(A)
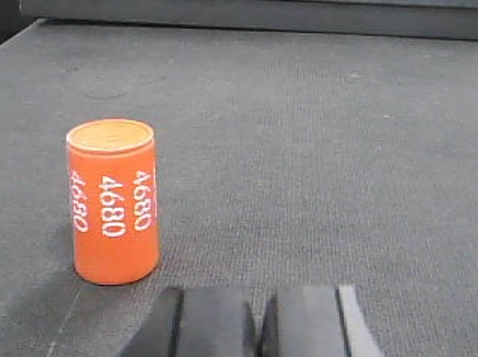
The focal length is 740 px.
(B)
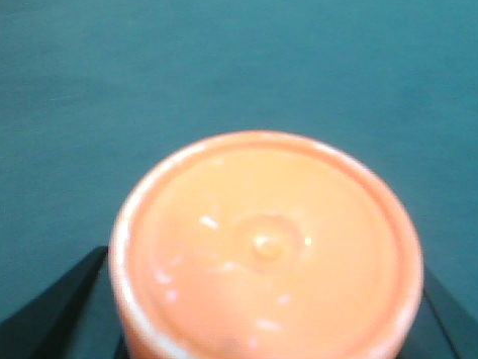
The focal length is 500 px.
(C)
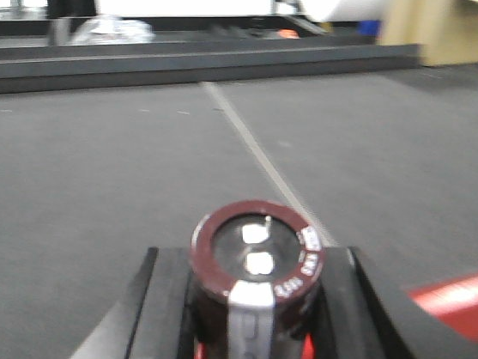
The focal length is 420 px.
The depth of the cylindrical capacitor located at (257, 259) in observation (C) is 10 centimeters.
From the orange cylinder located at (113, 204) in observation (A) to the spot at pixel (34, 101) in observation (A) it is 33 centimeters.
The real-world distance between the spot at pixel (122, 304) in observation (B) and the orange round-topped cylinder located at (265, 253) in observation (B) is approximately 2 centimeters.
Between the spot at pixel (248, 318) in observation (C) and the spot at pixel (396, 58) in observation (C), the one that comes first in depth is the spot at pixel (248, 318) in observation (C).
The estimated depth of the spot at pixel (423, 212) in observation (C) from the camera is 70 centimeters.
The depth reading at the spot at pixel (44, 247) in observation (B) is 43 centimeters.
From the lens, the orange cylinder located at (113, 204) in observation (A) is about 39 centimeters away.
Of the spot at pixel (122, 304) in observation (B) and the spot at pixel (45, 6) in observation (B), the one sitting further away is the spot at pixel (45, 6) in observation (B).
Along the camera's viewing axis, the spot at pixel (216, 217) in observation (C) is 11 centimeters out.
